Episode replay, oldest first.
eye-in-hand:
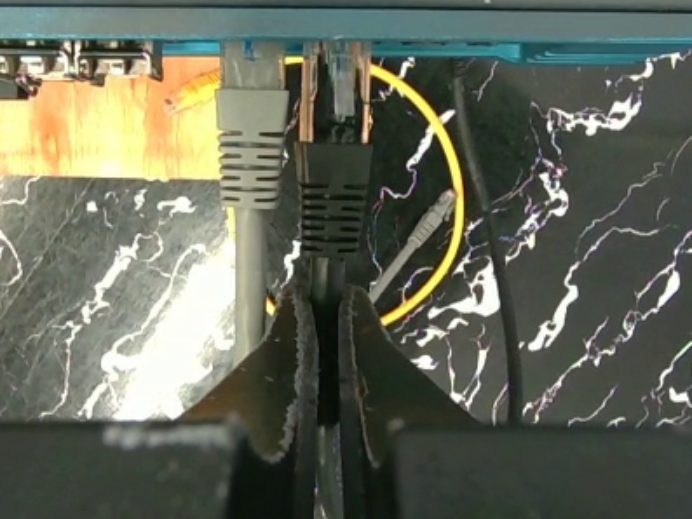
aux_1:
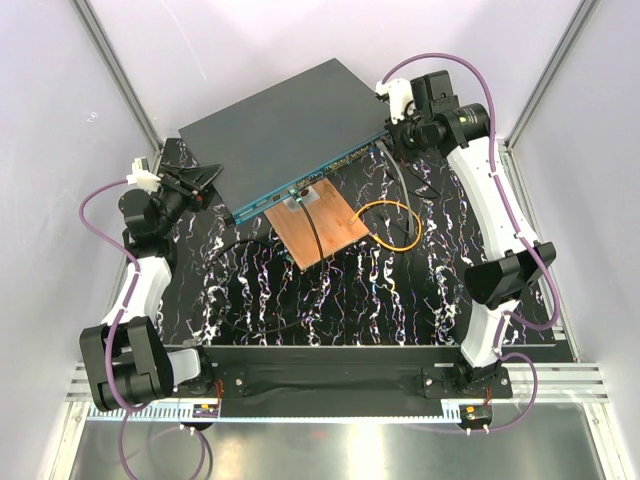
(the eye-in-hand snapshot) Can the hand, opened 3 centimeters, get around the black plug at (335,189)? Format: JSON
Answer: {"estimate": true}
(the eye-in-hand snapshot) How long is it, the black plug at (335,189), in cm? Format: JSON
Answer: {"estimate_cm": 2}
